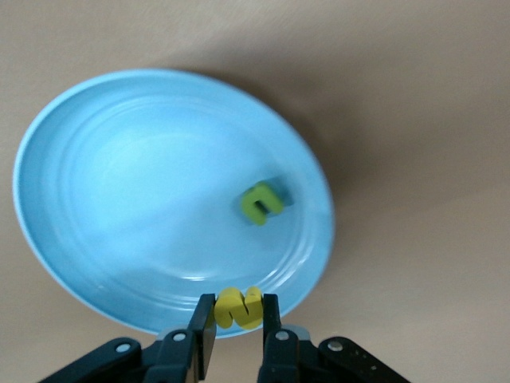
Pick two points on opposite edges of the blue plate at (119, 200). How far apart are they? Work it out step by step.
Real size ≈ 18.9 cm
Edge pixels: (19, 221), (323, 175)
Size in the image = √((323 − 19)² + (221 − 175)²) = 307 px
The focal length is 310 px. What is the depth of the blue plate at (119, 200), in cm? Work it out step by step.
Depth = focal length × real size ÷ size in the image = 310 × 18.9 ÷ 307 = 19.1 cm
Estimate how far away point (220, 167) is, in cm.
19.6
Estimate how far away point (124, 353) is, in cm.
10.5
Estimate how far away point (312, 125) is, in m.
0.188
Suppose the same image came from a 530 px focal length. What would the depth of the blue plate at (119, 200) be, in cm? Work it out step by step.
Depth = focal length × real size ÷ size in the image = 530 × 18.9 ÷ 307 = 32.6 cm
